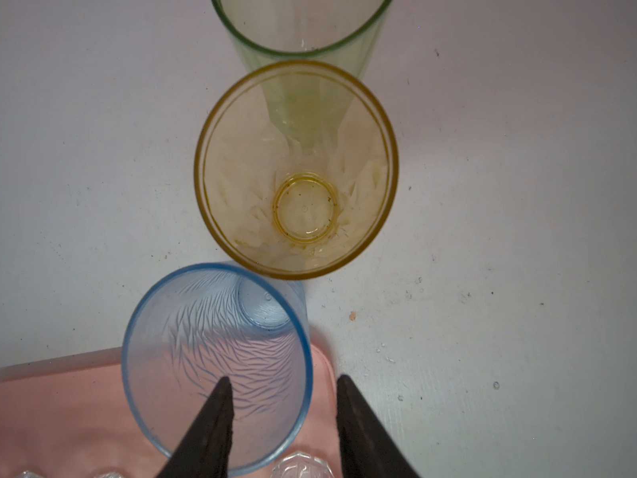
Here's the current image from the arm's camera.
* **real distance point (57,129) to point (510,355):** 0.483 m
* **point (120,70) to point (491,161) straight line:** 0.367 m
* **Distance (point (79,103), point (584,194)):** 0.480 m
* **point (510,355) depth from viewpoint:** 0.251 m
